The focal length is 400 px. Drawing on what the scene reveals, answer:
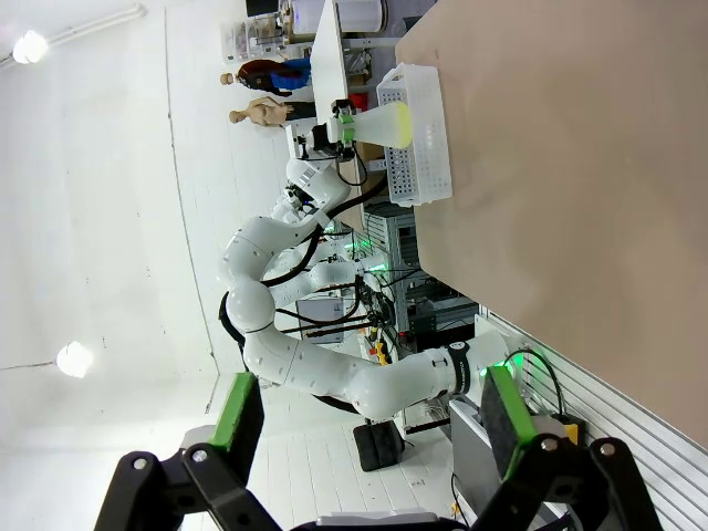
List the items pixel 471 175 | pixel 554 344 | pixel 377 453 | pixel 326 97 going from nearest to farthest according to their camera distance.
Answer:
pixel 554 344, pixel 471 175, pixel 326 97, pixel 377 453

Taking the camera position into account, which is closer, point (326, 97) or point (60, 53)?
point (326, 97)

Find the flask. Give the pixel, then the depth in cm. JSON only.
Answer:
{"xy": [384, 125], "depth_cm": 79.1}

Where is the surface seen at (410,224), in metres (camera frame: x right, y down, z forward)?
(0.271, -0.239, 1.929)

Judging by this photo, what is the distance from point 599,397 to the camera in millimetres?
590

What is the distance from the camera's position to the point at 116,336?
13.580ft

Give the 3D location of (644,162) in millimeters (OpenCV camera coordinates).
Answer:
(282, -108, 309)

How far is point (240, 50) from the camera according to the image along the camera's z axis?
13.066ft

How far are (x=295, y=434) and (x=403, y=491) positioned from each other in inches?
41.15

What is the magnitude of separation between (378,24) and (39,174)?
4.095 m

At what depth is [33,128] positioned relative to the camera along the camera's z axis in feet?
11.271

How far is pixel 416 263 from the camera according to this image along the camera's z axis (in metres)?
1.958

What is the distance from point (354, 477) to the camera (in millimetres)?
2547

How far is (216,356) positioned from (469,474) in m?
4.187

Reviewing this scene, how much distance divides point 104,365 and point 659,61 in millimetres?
5266

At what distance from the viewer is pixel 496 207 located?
2.049ft

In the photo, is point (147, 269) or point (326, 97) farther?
point (147, 269)

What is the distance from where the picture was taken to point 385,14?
3.140m
